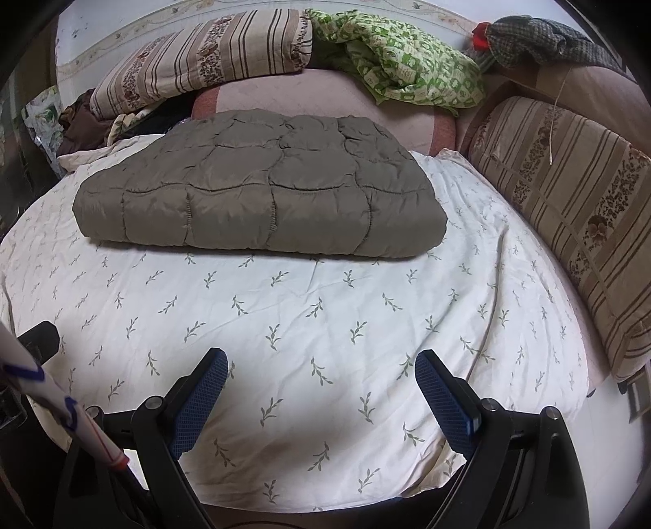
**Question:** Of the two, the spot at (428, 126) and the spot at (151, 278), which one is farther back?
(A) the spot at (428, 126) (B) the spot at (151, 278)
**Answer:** (A)

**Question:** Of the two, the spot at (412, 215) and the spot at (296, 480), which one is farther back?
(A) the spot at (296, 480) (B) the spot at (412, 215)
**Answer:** (B)

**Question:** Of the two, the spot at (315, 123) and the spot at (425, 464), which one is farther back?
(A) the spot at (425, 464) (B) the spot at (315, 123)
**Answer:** (B)

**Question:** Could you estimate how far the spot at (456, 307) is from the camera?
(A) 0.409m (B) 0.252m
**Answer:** (B)

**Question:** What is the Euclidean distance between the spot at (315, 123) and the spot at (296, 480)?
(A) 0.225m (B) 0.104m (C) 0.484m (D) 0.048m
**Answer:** (C)

